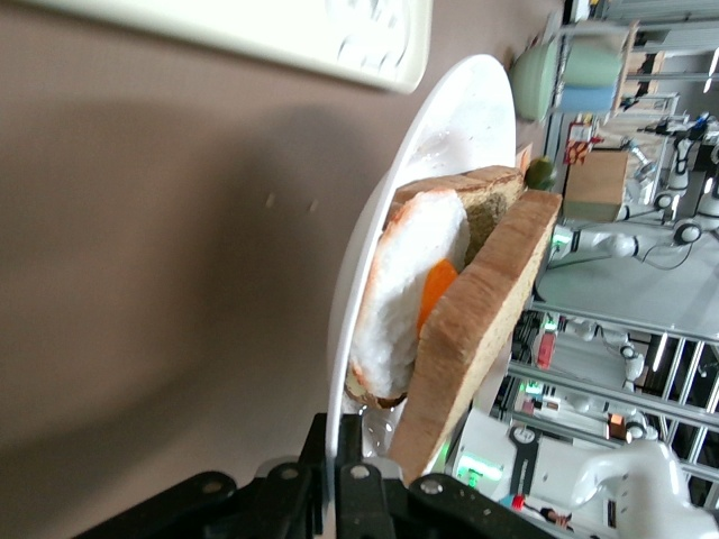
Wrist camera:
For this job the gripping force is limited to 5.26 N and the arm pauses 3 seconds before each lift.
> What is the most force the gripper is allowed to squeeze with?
5.26 N
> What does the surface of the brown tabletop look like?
It is mostly plain and smooth, with soft dark shadows across it and a couple of small pale specks.
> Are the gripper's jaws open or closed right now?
Closed on the plate's rim
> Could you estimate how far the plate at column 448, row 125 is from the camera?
7.7 in
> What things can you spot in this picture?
There is a white plate with bread slices and a fried egg, a black gripper, a brown tabletop, part of a white tray-like object, and several white robot arms in the background.
